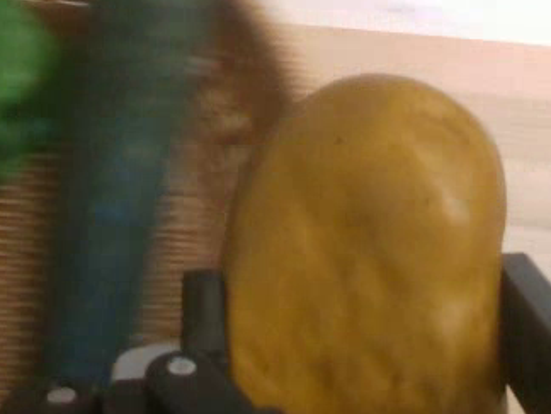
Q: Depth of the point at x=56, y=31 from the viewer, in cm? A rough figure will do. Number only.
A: 35
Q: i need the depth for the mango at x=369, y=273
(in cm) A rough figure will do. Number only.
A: 17
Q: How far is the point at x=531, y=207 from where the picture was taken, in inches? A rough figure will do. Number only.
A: 15
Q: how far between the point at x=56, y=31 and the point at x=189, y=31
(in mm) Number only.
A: 82
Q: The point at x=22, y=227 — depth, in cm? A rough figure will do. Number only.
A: 37
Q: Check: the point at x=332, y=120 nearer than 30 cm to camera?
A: Yes
